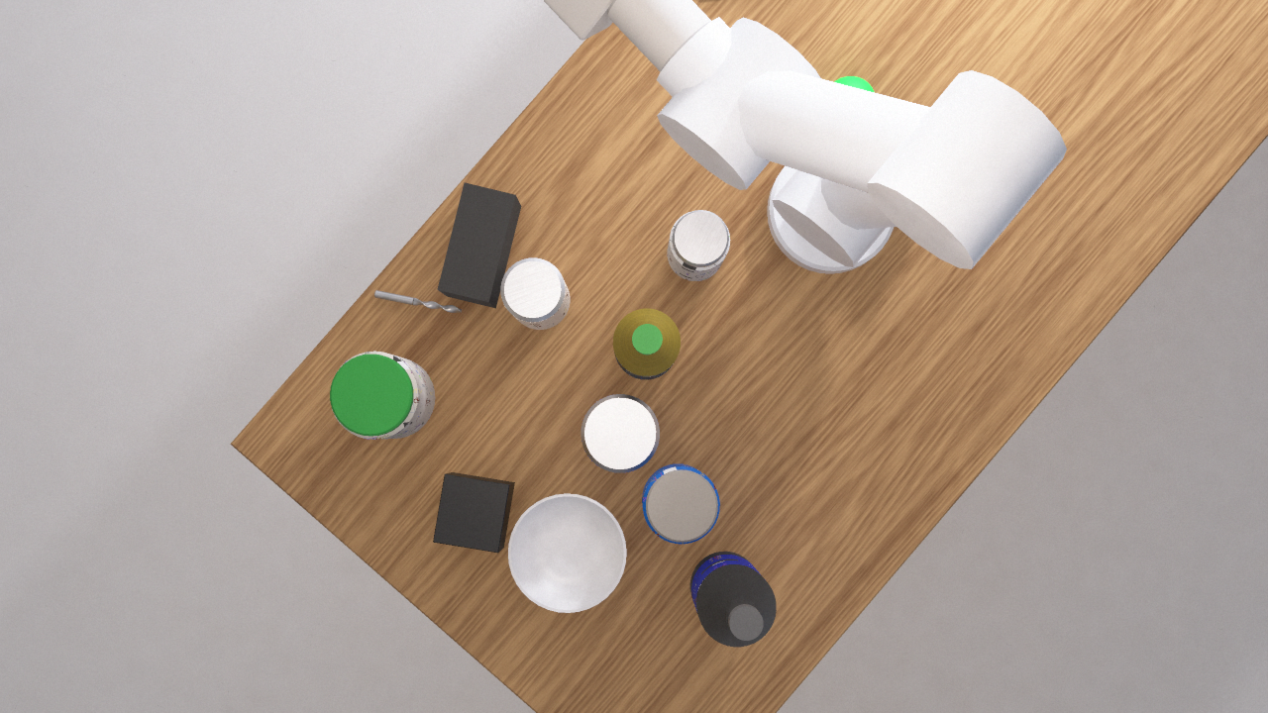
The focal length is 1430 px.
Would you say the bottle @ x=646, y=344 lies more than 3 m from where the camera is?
No.

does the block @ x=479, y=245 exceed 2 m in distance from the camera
No.

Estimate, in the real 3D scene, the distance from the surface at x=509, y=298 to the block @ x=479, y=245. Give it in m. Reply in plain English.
The distance of the surface at x=509, y=298 from the block @ x=479, y=245 is about 0.08 m.

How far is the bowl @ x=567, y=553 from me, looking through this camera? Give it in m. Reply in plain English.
In this image, the depth of the bowl @ x=567, y=553 is roughly 1.56 m.

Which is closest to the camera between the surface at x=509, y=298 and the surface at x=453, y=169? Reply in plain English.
The nearer to the camera, of the surface at x=509, y=298 and the surface at x=453, y=169, is the surface at x=509, y=298.

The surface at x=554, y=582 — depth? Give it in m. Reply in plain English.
The photo places the surface at x=554, y=582 at a depth of 1.56 m.

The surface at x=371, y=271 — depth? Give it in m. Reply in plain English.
From the viewpoint of this photo, the surface at x=371, y=271 is 2.21 m away.

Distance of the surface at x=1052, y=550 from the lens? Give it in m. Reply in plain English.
The camera depth at the surface at x=1052, y=550 is 2.19 m.

